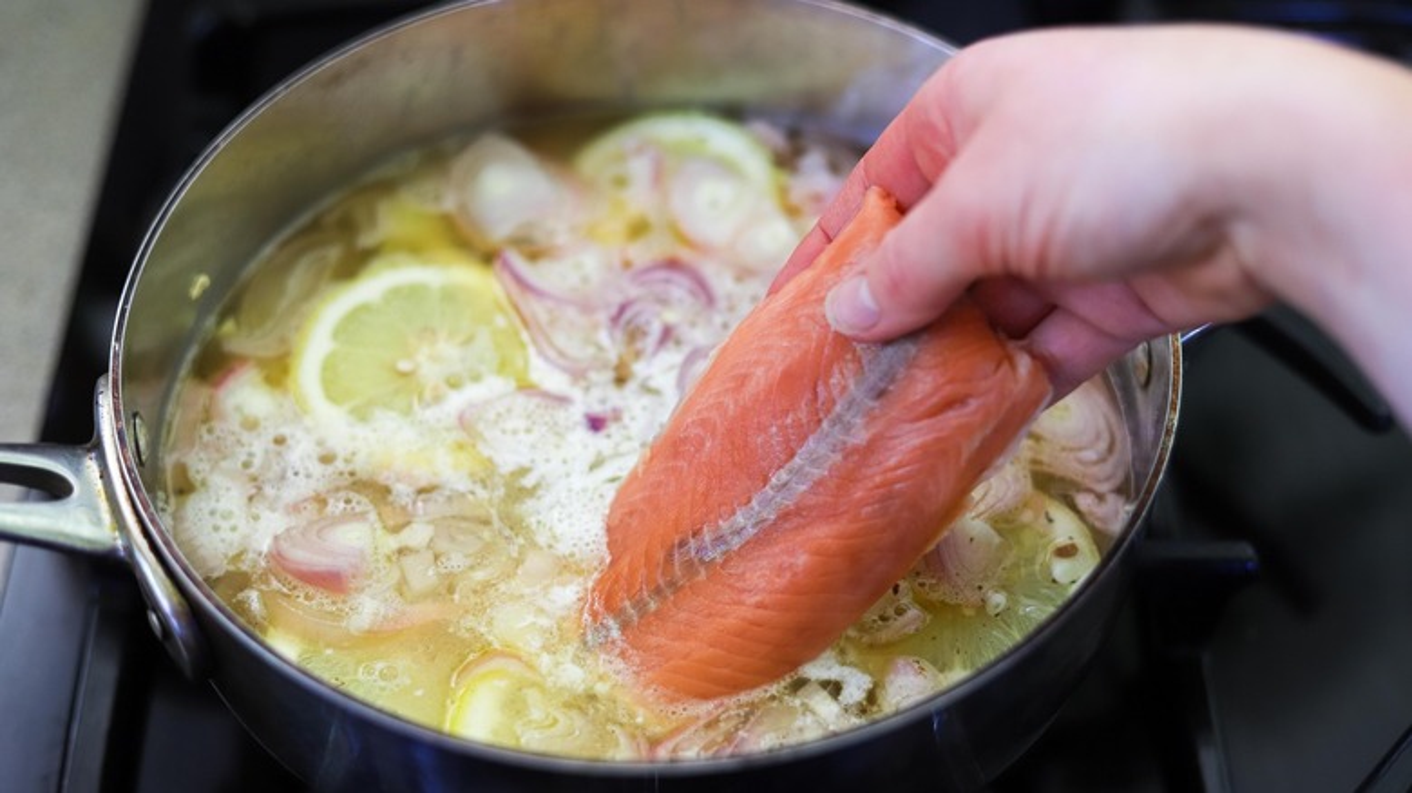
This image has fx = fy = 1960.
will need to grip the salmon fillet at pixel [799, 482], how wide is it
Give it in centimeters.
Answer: 6.4 cm.
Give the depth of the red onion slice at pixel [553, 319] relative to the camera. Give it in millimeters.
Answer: 552 mm.
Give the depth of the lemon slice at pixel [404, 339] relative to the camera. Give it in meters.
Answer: 0.543 m.
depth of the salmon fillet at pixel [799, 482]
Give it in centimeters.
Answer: 44.5 cm.
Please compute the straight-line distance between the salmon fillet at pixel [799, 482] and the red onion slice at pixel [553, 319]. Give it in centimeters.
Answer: 13.1 cm.
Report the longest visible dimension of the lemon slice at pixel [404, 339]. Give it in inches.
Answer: 2.4 in.
